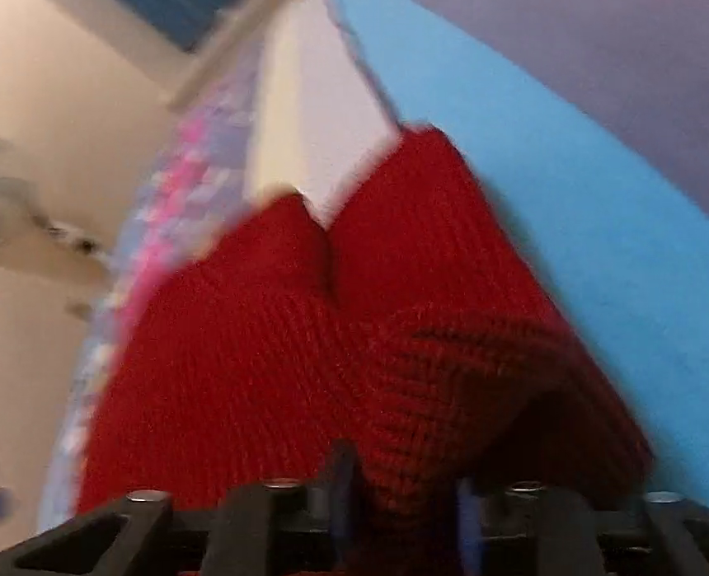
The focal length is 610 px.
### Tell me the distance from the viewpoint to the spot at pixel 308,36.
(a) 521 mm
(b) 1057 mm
(b) 1057 mm

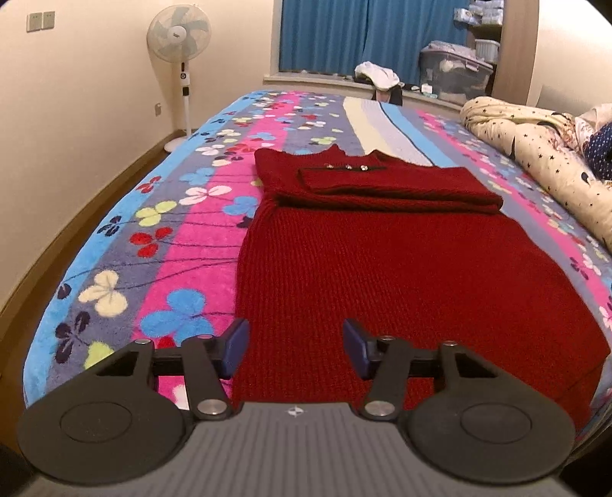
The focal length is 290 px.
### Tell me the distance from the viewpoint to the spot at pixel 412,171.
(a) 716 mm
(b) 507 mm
(b) 507 mm

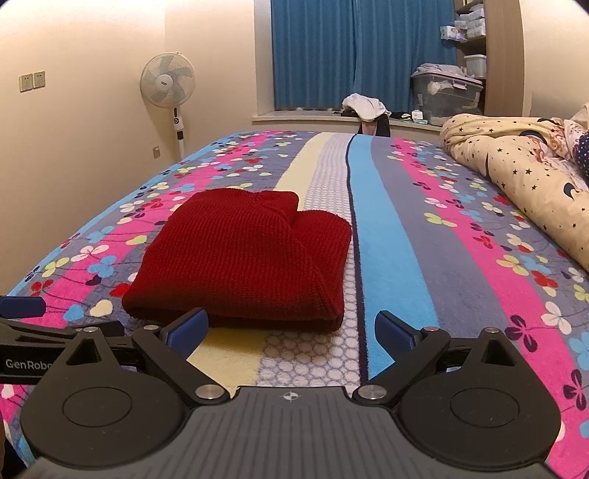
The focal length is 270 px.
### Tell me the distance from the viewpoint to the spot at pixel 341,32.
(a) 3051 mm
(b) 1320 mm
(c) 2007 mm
(c) 2007 mm

